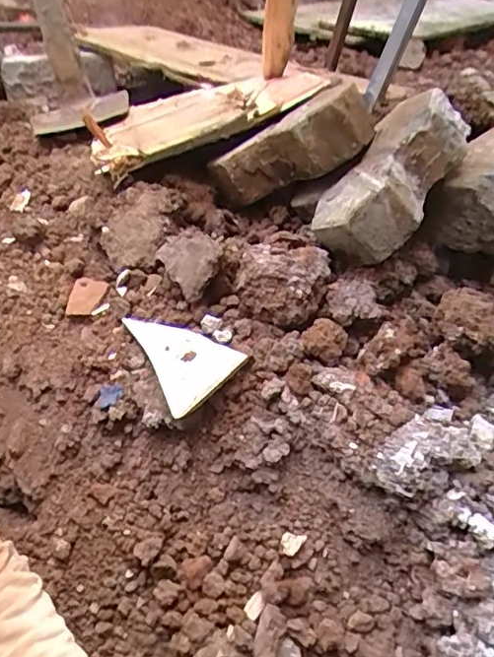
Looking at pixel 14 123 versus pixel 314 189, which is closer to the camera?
pixel 314 189

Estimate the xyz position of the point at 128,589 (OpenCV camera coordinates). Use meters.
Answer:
(-0.102, 0.226, 0.477)

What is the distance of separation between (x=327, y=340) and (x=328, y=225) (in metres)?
0.122

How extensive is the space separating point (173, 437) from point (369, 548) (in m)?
0.200

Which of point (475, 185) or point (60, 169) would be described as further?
point (60, 169)

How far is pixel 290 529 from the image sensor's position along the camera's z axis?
1.609 ft

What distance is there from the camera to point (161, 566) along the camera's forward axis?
1.562ft

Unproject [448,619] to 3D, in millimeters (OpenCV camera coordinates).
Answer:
(155, 224, 423)

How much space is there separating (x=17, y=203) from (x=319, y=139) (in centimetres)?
40.0

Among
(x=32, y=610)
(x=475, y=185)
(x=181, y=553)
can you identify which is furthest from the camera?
(x=475, y=185)

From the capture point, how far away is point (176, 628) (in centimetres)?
46.3

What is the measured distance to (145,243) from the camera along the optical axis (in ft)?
2.002

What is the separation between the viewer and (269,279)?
1.744ft

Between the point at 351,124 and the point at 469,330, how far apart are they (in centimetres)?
25.8

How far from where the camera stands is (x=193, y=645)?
45.0 cm

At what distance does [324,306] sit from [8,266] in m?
0.363

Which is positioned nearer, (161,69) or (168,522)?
(168,522)

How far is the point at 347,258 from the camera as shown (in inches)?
22.95

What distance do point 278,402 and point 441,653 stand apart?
225 mm

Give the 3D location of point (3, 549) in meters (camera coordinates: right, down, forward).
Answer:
(-0.151, 0.137, 0.342)

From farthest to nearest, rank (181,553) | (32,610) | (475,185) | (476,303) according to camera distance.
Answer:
1. (475,185)
2. (476,303)
3. (181,553)
4. (32,610)

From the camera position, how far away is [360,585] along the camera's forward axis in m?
0.488

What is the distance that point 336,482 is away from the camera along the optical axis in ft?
1.598
